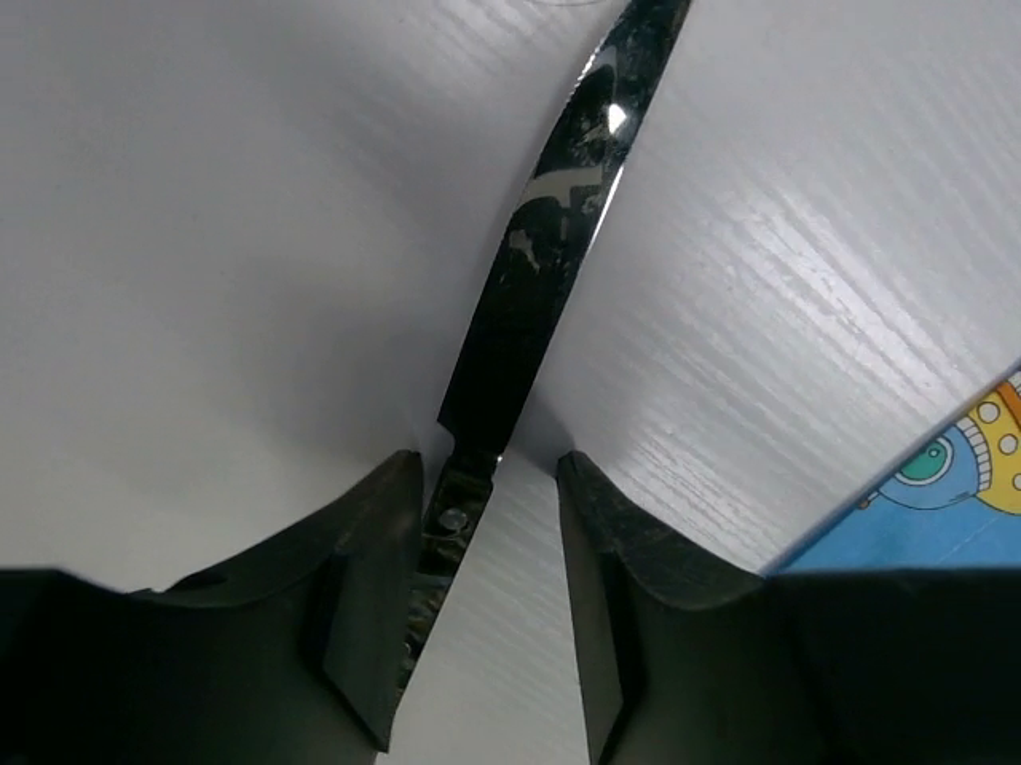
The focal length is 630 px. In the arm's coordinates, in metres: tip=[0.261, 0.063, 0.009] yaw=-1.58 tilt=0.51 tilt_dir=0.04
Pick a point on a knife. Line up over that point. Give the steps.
Knife: at (565, 200)
Where the gripper would land: (490, 459)
Error right in the image ≈ 0.016 m
Error up in the image ≈ 0.060 m
Image right, in the arm's axes = (cos(yaw), sin(yaw)) = (cos(-1.58), sin(-1.58)) = (-0.009, -1.000)
Image up, in the arm's axes = (-sin(yaw), cos(yaw)) = (1.000, -0.009)
Move = error right × image right + error up × image up = 0.016 × (-0.009, -1.000) + 0.060 × (1.000, -0.009) = (0.060, -0.017) m
Target = tip + move = (0.261, 0.063) + (0.060, -0.017) = (0.321, 0.046) m
Distance to move = √(0.060² + (-0.017)²) = 0.062 m
Lined up before the move (within 0.02 m)? 0.062 ≥ 0.02, so no
